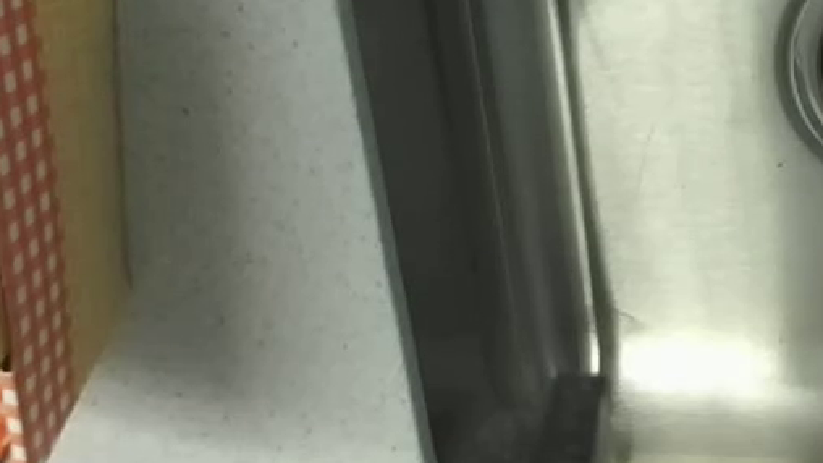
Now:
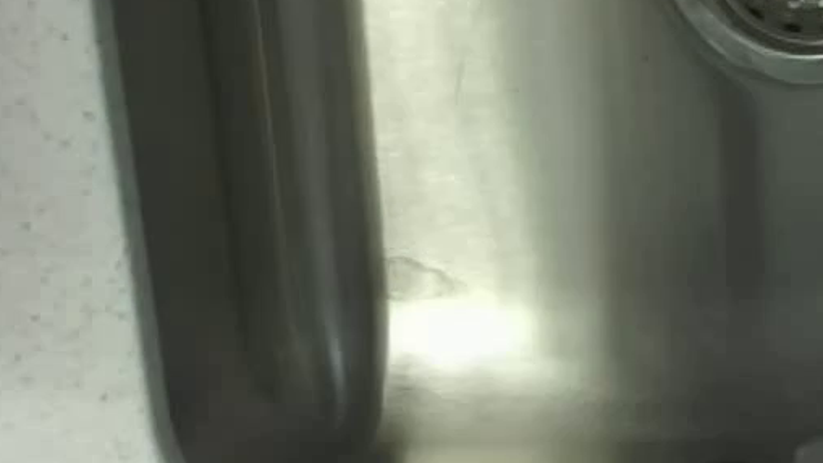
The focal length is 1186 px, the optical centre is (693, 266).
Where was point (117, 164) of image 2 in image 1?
[396, 312]
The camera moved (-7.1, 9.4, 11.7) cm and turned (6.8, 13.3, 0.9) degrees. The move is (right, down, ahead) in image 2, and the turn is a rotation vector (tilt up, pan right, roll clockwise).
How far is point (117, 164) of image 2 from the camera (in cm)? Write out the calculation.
Match in image 1: (396, 312)
Lens distortion: small
Without the rotation = (396, 312) rotated by (-6.8, -13.3, -0.9) degrees = (75, 473)
Parallax in y = 473 − 164 = 309 px
Pixels from centre = 473 − 266 = 207 px
Depth = (focal length × move down − pixels from centre × move ahead) ÷ parallax = (1186 × 9.4 − 207 × 11.7) ÷ 309 = (11148.4 − 2421.9) ÷ 309 = 8726.5 ÷ 309 = 28.2 cm
